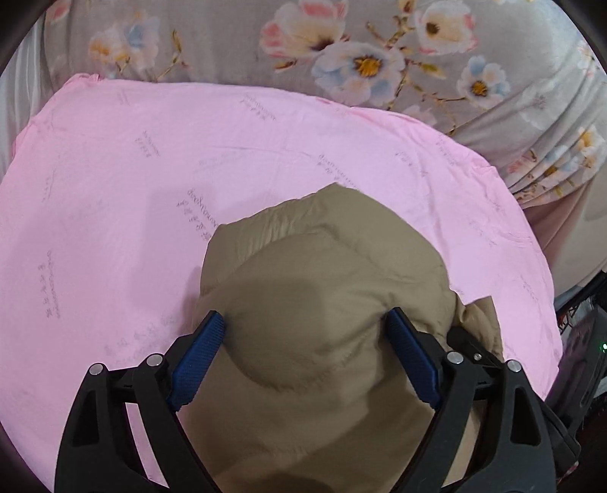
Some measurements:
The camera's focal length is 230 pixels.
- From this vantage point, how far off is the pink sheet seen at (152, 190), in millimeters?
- 272 mm
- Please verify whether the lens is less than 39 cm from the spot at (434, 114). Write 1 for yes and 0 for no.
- 0
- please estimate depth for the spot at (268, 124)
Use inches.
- 15.5 in
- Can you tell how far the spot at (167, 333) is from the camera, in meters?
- 0.185 m
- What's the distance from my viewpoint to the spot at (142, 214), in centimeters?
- 24.7 cm
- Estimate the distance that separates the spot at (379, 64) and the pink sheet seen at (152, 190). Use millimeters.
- 533 mm
